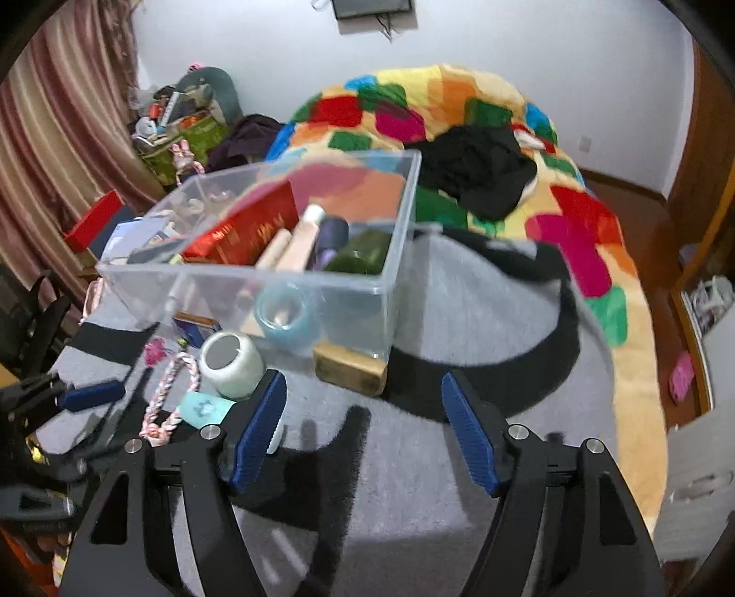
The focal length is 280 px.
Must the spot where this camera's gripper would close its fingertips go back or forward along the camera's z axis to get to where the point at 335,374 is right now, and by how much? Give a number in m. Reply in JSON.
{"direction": "forward", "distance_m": 0.022}

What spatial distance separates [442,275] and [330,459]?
0.147 metres

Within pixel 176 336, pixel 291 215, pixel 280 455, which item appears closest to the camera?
pixel 280 455

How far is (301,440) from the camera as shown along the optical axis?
138 millimetres

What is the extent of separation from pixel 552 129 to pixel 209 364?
1.012m

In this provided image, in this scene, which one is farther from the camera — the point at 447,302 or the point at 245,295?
the point at 447,302

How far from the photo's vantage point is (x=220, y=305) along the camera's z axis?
15.3 centimetres

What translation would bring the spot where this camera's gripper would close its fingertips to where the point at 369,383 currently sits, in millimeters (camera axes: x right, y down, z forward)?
(3, 4, 15)

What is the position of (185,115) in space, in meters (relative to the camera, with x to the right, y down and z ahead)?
(-1.092, -1.179, 1.211)

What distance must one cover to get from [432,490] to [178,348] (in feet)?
0.676

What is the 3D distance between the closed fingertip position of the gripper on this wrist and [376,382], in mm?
14

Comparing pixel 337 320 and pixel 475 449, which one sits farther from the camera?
pixel 337 320

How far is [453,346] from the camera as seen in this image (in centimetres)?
16.9

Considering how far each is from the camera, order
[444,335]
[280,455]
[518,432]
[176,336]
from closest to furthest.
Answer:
[518,432], [280,455], [444,335], [176,336]

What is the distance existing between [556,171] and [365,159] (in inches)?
21.10

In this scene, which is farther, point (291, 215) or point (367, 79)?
point (367, 79)

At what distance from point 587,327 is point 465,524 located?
15.2 cm

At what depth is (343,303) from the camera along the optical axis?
0.402 ft

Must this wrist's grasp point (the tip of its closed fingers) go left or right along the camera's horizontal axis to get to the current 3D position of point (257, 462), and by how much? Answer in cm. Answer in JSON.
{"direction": "left", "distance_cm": 3.4}

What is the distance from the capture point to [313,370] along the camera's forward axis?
168mm

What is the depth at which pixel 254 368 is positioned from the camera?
0.155 m

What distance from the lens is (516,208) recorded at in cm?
44.5

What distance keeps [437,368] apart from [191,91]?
2033 millimetres

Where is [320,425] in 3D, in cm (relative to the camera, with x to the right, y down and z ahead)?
(-2.2, 6.5, 14.3)

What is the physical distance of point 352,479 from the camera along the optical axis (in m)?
0.122

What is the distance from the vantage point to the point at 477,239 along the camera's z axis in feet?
0.689

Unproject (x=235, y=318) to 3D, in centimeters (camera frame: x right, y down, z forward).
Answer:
(-7.6, 0.8, 16.0)
